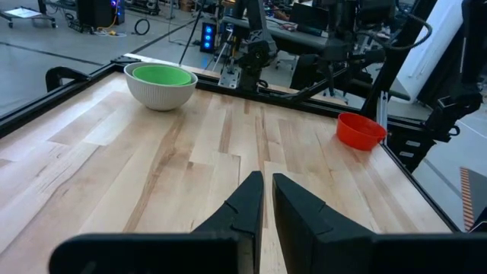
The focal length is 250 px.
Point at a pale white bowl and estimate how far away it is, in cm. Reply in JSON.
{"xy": [161, 97], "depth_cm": 48.5}
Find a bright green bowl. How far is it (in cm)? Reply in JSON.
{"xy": [164, 75], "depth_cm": 57.5}
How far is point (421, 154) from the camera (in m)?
0.763
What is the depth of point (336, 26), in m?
0.538
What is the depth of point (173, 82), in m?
0.578
